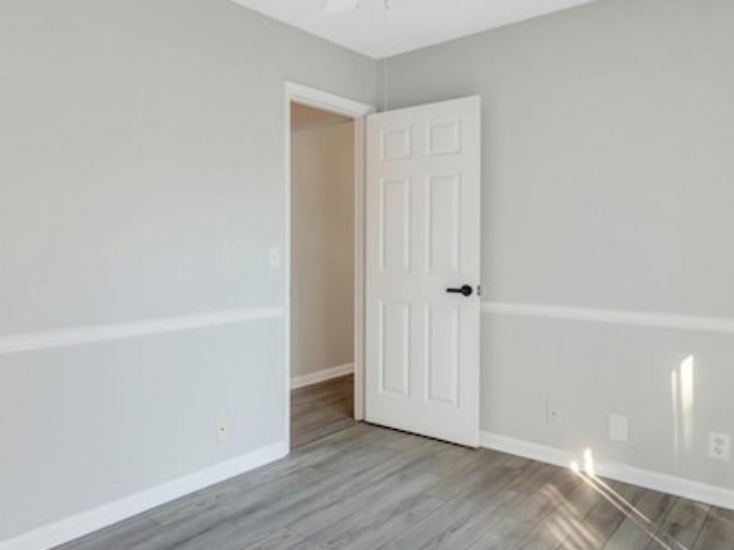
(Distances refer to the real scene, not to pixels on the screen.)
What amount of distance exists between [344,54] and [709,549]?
3.20 meters

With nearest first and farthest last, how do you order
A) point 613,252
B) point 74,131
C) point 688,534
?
point 74,131 < point 688,534 < point 613,252

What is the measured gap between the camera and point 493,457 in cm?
350

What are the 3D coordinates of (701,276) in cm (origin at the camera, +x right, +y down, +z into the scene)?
(158, 1, 300)

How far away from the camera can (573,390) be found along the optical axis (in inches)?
133

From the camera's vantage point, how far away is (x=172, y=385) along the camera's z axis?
2669mm

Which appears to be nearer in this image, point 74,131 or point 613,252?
point 74,131

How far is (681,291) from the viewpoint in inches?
120

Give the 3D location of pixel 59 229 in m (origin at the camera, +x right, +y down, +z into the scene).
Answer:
(-1.27, -0.19, 2.19)

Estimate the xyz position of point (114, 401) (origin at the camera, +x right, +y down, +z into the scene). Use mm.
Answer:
(-1129, 568, 2412)

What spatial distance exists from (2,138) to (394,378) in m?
2.72

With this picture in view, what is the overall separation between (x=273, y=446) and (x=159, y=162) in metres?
1.73

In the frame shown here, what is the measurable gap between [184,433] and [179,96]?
1.66 m

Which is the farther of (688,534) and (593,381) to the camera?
(593,381)

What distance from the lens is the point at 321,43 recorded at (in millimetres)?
3510

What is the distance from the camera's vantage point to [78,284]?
2.26 meters

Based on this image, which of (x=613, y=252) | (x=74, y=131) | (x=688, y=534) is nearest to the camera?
(x=74, y=131)

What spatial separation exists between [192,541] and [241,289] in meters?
1.27

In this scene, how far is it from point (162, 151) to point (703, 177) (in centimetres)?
259

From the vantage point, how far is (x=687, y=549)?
2.56 metres

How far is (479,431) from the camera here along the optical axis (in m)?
3.63

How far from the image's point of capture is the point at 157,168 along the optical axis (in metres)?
2.57

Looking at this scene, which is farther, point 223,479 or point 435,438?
point 435,438
